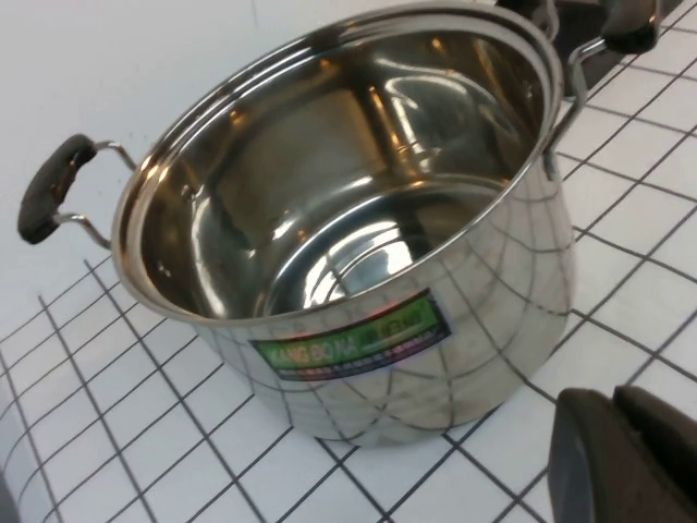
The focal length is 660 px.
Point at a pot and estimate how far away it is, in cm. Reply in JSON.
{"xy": [350, 217], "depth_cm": 47.4}
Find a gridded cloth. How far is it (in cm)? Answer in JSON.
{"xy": [129, 425], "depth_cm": 44.1}
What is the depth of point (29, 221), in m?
0.338
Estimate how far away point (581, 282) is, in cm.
37.5
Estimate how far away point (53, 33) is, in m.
0.512
